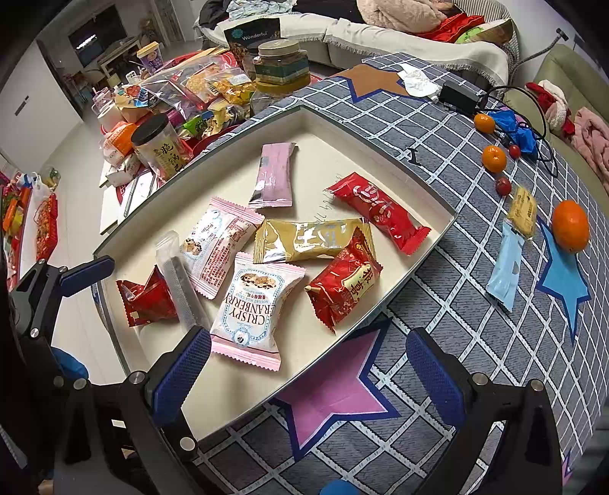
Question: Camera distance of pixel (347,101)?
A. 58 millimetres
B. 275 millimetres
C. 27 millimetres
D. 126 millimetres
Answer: B.

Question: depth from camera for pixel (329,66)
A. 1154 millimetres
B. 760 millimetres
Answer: A.

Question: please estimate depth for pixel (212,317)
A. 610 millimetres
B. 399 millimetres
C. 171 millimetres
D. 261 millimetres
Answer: C.

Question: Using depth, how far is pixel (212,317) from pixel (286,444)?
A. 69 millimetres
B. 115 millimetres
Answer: B.

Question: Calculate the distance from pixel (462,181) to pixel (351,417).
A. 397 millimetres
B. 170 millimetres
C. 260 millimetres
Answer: C.

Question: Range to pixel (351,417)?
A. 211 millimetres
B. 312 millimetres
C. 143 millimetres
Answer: C.

